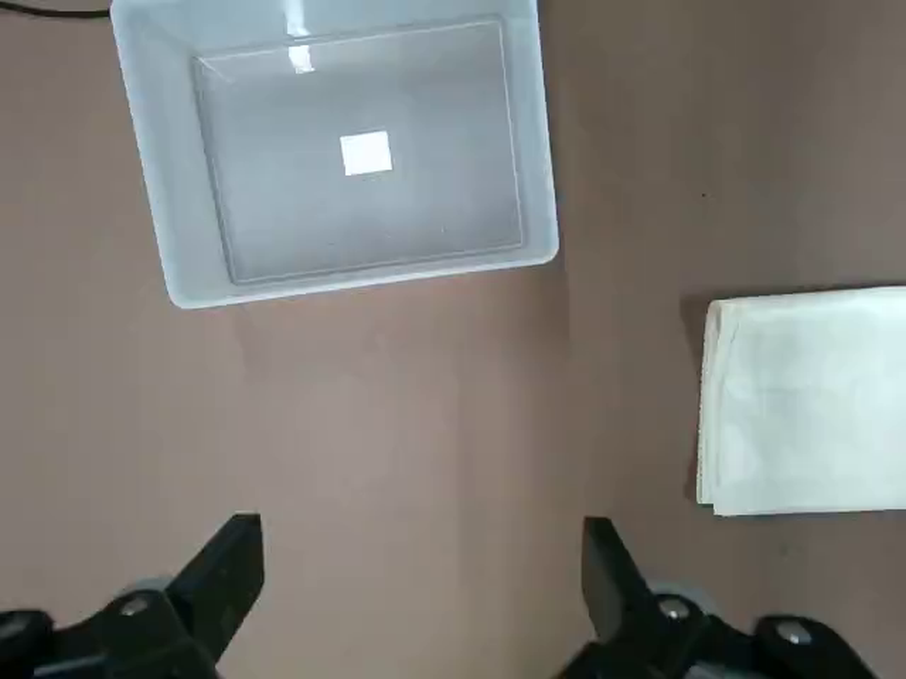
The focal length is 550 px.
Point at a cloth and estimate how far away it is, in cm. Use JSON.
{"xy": [803, 371], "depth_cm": 55.1}
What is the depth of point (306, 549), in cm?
58.7
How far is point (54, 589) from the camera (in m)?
0.59
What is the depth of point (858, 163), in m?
0.53
